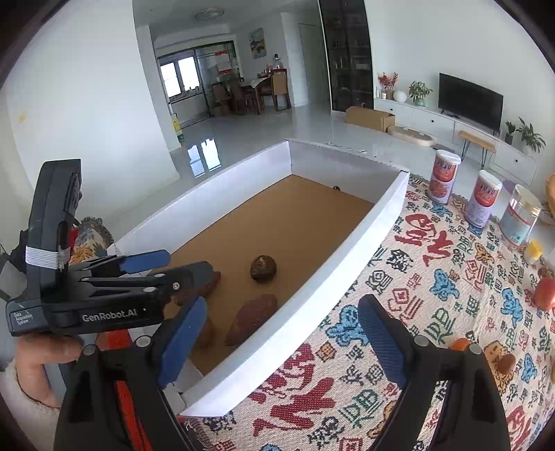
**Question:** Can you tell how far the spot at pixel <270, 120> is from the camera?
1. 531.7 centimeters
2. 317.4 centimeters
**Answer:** 2

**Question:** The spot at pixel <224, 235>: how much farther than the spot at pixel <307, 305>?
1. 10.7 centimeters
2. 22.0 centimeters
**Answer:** 2

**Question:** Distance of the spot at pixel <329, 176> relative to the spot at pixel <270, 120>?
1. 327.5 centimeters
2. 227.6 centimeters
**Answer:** 1

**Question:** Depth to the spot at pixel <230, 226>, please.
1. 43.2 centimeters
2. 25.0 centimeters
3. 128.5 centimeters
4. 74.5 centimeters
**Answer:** 1

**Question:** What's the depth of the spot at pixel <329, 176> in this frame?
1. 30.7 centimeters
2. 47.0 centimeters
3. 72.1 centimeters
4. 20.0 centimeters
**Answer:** 2

